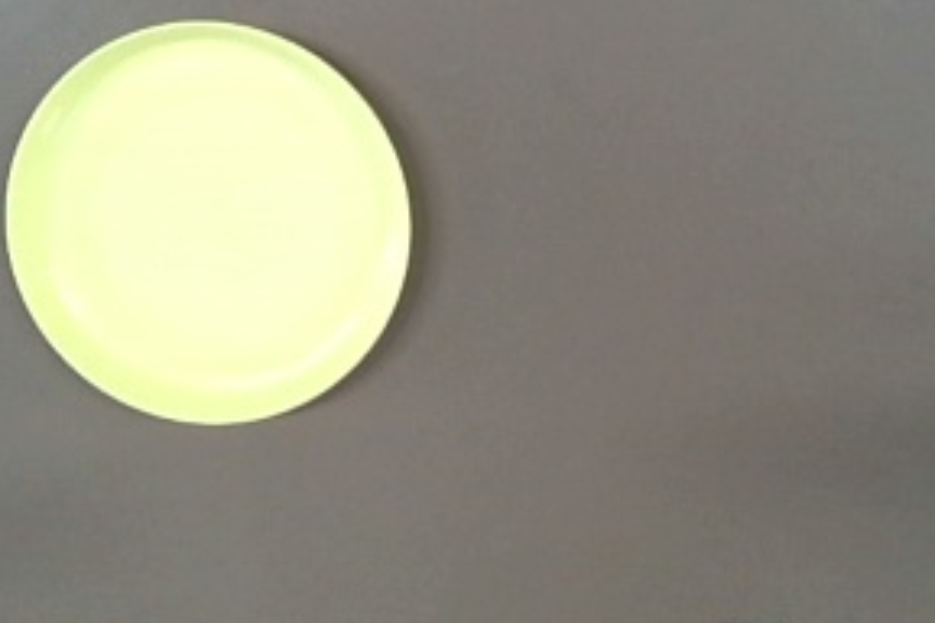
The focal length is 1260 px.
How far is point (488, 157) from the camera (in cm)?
56.9
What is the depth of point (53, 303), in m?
0.578
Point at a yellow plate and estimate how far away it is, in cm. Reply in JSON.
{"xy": [202, 189], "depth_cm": 57.2}
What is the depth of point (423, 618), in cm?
60.0
